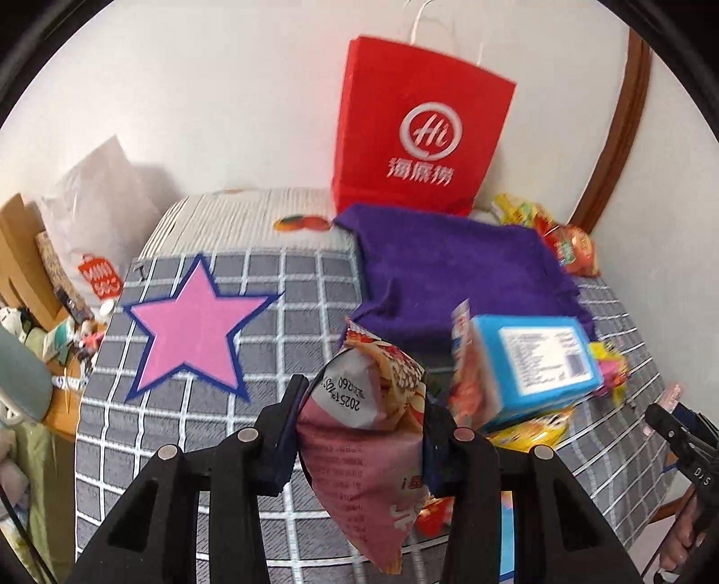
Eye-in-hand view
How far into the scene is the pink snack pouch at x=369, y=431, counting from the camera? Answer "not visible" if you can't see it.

roughly 8.1 cm

